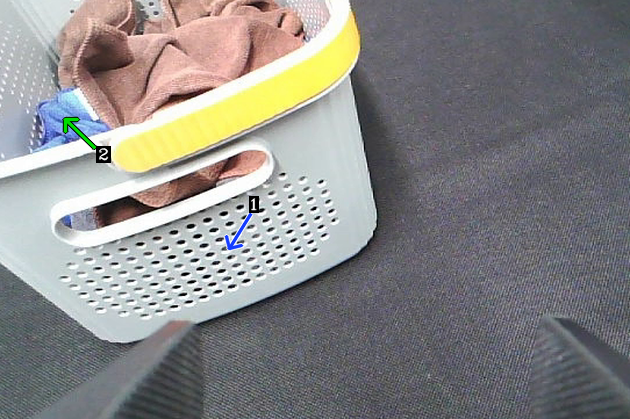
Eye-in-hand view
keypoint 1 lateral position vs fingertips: 0.08 m left
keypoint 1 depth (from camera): 0.37 m
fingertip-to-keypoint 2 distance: 0.44 m
